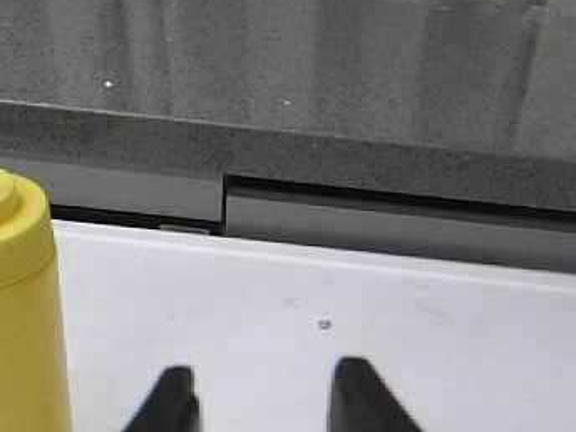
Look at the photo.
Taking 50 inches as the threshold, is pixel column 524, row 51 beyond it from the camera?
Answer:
no
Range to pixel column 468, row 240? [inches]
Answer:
24.1
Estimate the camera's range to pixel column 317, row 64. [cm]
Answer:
68.1
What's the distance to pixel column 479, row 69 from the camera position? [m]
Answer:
0.695
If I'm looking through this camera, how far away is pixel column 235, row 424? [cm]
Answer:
45.6
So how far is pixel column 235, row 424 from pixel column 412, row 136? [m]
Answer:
0.235
